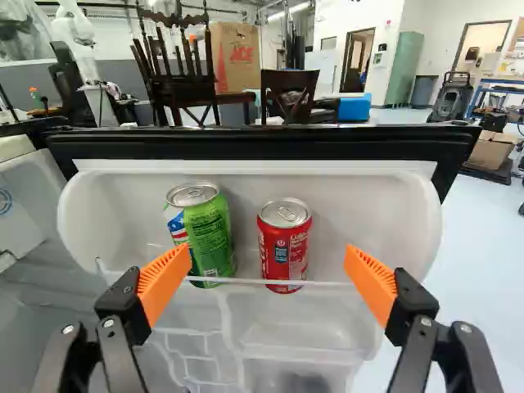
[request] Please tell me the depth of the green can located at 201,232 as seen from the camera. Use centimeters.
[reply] Close to 19.0 centimeters.
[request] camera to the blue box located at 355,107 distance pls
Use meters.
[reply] The blue box located at 355,107 sits about 3.350 meters away.
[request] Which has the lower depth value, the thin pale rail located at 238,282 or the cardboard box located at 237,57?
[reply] The thin pale rail is nearer.
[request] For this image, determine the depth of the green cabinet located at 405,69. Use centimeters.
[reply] Roughly 537.8 centimeters.
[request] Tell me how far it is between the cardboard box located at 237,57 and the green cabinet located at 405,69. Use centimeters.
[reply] That's roughly 572.9 centimeters.
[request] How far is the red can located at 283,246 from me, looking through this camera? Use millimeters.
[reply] Maybe 189 millimeters.
